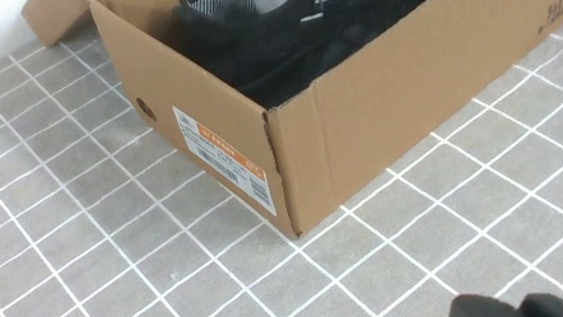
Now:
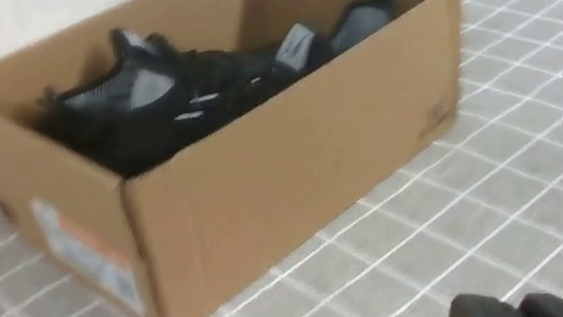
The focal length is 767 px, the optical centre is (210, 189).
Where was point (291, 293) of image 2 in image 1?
[406, 193]
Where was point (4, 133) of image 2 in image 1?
[148, 52]
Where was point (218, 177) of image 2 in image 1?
[345, 98]
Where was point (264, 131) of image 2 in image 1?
[389, 53]
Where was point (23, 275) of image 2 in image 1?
[164, 168]
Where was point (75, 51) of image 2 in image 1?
out of view
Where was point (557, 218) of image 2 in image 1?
out of view
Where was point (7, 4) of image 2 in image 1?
out of view
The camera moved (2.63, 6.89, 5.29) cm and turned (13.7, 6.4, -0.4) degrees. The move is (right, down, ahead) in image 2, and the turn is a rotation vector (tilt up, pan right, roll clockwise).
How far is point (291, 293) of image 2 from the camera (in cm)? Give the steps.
Match in image 1: (406, 193)
Lens distortion: small
With the camera's turn undone = (406, 193) rotated by (-13.7, -6.4, 0.4) degrees = (320, 379)
Disparity in y = 379 - 293 = 86 px
Pixels from centre = 379 - 189 = 190 px
Depth = (focal length · move down - pixels from centre · move ahead) / disparity = (767 · 6.89 - 190 · 5.29) / 86 = (5284.63 - 1005.1) / 86 = 4279.53 / 86 = 49.8 cm
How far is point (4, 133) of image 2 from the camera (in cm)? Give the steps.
Match in image 1: (148, 52)
Lens distortion: small
With the camera's turn undone = (148, 52) rotated by (-13.7, -6.4, 0.4) degrees = (62, 236)
Disparity in y = 236 - 133 = 103 px
Pixels from centre = 236 - 189 = 47 px
Depth = (focal length · move down - pixels from centre · move ahead) / disparity = (767 · 6.89 - 47 · 5.29) / 103 = (5284.63 - 248.63) / 103 = 5036 / 103 = 48.9 cm
